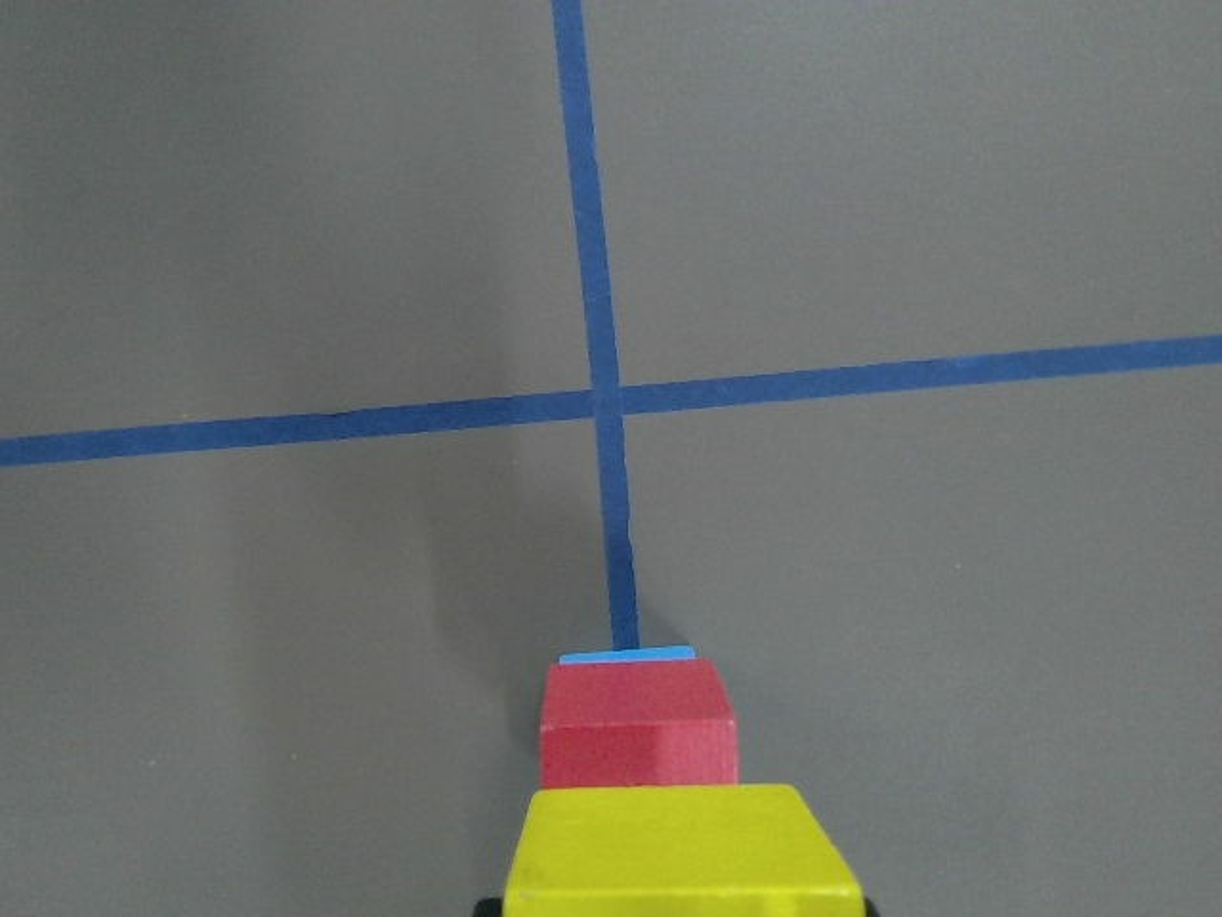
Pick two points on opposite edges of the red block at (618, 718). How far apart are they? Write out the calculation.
Actual span ~ 5.1 cm
Edge pixels: (541, 720), (734, 715)
Apparent span = sqrt((734 - 541)**2 + (720 - 715)**2) = 193 px
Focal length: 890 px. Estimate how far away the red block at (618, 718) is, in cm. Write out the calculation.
Depth = focal length * actual span / apparent span = 890 * 5.1 / 193 = 23.5 cm
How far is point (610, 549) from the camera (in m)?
0.318
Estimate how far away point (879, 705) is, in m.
0.324
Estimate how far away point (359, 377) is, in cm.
31.1
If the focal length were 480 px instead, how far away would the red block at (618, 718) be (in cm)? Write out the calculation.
Depth = focal length * actual span / apparent span = 480 * 5.1 / 193 = 12.7 cm
